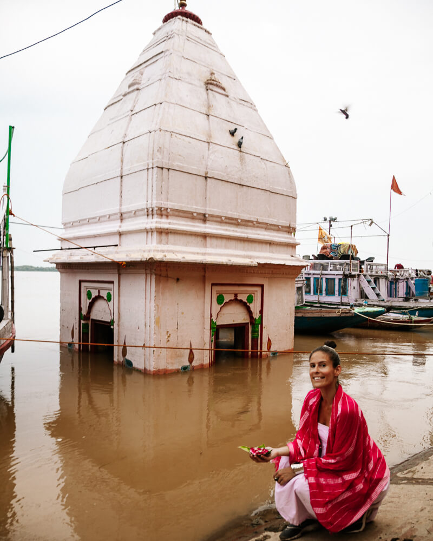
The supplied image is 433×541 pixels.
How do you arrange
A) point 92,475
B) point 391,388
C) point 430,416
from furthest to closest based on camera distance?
point 391,388 > point 430,416 > point 92,475

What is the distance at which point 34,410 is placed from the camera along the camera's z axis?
690 centimetres

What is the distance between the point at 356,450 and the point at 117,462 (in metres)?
3.35

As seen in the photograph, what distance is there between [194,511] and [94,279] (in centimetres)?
795

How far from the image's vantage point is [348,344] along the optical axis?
1534 centimetres

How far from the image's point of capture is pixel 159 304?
29.8ft

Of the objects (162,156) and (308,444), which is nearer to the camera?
(308,444)

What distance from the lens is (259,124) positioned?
12070mm

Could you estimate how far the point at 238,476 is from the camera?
472 cm

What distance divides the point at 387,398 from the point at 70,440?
19.6 ft

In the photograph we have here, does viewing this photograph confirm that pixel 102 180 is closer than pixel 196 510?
No

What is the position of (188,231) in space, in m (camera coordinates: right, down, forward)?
(-0.68, -0.93, 9.58)

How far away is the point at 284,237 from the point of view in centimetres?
1191

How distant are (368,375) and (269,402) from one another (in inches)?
144

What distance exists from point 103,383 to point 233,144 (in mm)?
6867

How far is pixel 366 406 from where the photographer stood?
7.43 m

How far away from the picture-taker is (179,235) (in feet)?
31.2

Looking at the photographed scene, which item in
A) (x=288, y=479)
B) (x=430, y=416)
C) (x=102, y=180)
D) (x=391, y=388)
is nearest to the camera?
(x=288, y=479)

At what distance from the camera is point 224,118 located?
11.0 meters

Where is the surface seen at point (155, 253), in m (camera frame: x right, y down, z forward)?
(-1.34, -0.36, 8.70)

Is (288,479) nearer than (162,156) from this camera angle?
Yes

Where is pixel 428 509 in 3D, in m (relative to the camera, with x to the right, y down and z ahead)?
(1.73, 1.95, 3.25)

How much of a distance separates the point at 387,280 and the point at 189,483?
21955 mm
